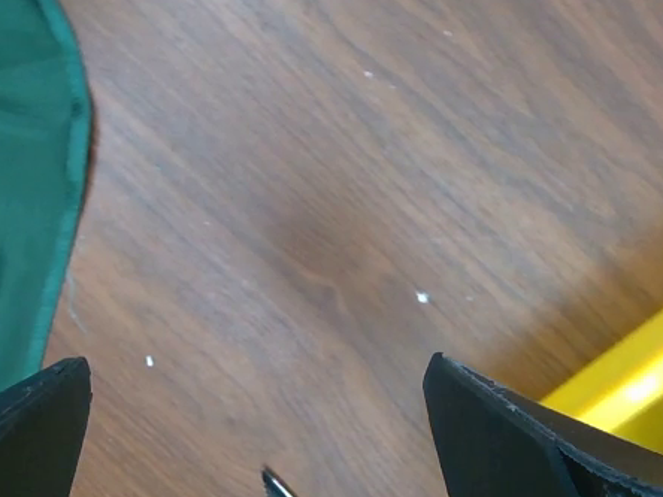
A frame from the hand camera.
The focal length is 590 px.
Q: Check whether the yellow plate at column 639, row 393 lies right of the TCP. Return a boolean.
A: true
Q: Forward distance along the gripper's axis, fingertips to the yellow plate? Roughly is fine. Answer in a sentence.
A: I'd say 3 cm.
